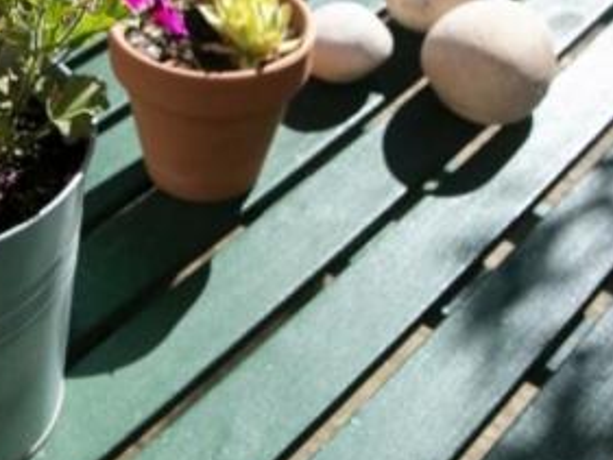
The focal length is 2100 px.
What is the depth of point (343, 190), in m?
1.352
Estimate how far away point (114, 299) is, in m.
1.279
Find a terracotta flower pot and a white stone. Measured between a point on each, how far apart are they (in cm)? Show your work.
Terracotta flower pot: at (210, 110), depth ≈ 127.5 cm
White stone: at (489, 59), depth ≈ 137.8 cm
Offset in the image plane ≈ 19.2 cm
Depth offset = 137.8 - 127.5 = 10.3 cm
Distance = √(offset in the image plane² + depth offset²) = √(19.2² + 10.3²) = 21.8 cm
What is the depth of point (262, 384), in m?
1.231
